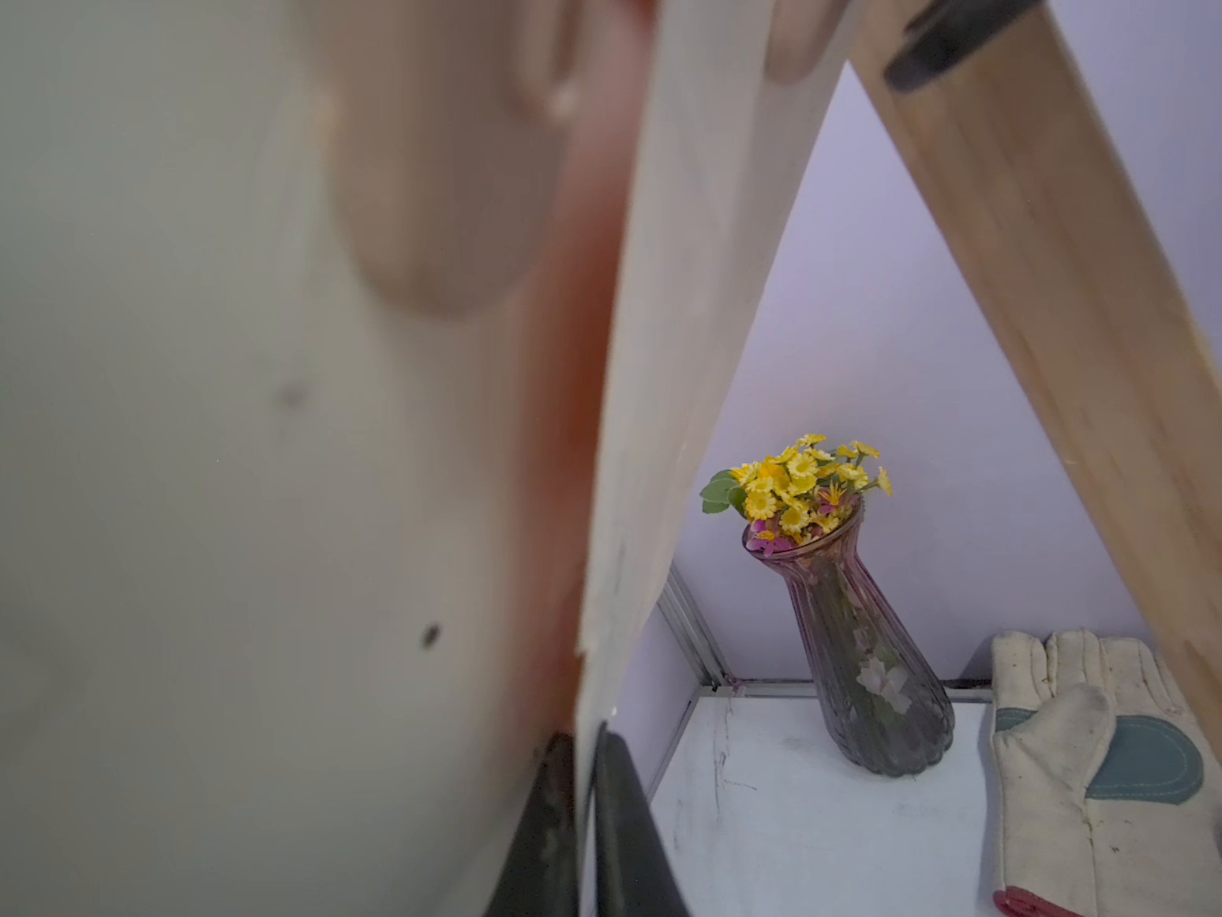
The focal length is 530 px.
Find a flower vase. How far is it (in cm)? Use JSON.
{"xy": [886, 711], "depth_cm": 42.6}
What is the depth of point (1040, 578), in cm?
45.6
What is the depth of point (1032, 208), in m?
0.104
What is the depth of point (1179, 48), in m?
0.298
